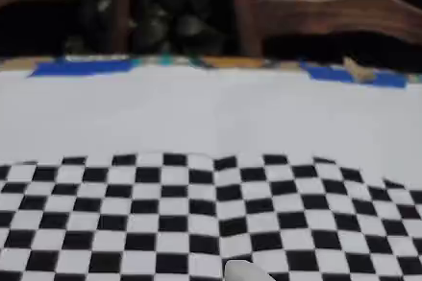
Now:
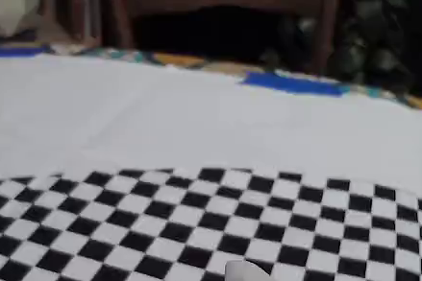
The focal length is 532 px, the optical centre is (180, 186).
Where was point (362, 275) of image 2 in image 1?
[152, 249]
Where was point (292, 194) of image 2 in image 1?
[77, 178]
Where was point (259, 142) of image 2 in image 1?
[44, 132]
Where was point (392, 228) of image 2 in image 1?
[184, 195]
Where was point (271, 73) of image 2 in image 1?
[62, 60]
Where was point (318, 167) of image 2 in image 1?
[103, 146]
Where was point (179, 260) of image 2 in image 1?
out of view
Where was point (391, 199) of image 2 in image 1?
[182, 165]
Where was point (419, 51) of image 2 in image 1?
[228, 10]
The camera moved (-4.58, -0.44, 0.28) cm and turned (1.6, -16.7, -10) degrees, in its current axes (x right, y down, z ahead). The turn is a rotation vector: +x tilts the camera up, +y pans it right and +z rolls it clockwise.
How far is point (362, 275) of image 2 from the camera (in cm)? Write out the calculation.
Same point in image 1: (152, 249)
Lens distortion: too large to triangulate
Estimated depth ≈ 31.3 cm
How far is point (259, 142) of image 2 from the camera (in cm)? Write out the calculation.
Same point in image 1: (44, 132)
Lens distortion: too large to triangulate
Estimated depth ≈ 46.2 cm
